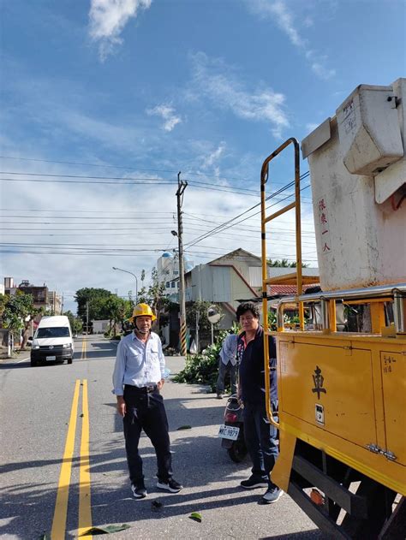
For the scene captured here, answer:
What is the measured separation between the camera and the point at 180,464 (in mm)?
5133

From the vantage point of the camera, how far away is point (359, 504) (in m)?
2.29

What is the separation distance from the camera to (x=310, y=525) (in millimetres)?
3562

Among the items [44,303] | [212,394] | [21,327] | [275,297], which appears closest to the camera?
[275,297]

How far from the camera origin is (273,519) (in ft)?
12.0

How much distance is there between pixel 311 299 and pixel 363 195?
71 centimetres

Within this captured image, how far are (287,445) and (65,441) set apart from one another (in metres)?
4.43

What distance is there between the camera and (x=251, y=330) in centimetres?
439

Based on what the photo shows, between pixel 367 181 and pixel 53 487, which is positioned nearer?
pixel 367 181

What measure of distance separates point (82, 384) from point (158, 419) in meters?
8.82

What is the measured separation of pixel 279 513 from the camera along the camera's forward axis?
12.3ft

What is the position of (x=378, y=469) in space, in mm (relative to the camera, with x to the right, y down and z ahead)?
(867, 988, 2086)

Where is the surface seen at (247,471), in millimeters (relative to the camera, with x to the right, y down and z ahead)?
(518, 2319, 4855)

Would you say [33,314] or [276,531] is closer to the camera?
[276,531]

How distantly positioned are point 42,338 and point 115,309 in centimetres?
4032

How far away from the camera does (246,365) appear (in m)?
4.26

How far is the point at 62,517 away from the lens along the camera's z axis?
12.5ft

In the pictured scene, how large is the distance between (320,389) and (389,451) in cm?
63

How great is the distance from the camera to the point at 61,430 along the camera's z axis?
7008 mm

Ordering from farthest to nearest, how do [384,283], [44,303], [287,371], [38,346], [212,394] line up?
[44,303], [38,346], [212,394], [287,371], [384,283]

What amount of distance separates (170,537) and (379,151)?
128 inches

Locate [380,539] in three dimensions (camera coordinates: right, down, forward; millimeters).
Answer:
(858, 1303, 2035)

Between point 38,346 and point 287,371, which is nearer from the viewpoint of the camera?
point 287,371
